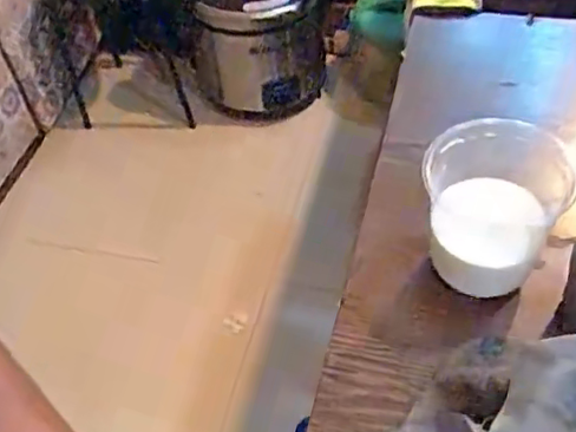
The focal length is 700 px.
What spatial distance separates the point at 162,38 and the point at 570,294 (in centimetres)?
183.0

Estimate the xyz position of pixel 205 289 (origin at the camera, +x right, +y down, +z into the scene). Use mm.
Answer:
(-258, 233, 2211)

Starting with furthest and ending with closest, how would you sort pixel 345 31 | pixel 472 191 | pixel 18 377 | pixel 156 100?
pixel 156 100 → pixel 345 31 → pixel 472 191 → pixel 18 377

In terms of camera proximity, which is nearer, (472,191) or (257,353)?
(472,191)

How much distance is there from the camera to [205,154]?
6.894 feet

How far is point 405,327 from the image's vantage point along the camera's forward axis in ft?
1.478

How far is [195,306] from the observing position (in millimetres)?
2220

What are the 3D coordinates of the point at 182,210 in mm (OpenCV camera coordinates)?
(-324, -15, 2172)

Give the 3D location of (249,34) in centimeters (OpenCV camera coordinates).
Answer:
(-10.0, -47.6, 187.4)

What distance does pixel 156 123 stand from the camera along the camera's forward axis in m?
2.157

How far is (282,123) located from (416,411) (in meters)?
1.713

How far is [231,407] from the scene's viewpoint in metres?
2.000

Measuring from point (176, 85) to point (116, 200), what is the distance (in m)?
0.399

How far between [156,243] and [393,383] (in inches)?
72.30

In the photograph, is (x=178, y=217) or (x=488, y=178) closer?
(x=488, y=178)

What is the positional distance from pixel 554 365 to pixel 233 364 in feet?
5.889

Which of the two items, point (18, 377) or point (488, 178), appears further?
point (488, 178)

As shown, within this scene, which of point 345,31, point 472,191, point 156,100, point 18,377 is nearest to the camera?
point 18,377

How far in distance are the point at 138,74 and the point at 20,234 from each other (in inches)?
23.05

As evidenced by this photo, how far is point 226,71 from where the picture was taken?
2.000 m

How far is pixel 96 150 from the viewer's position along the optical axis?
7.162 feet

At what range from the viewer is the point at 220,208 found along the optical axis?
217.2cm

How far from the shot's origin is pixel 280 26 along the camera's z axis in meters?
1.864
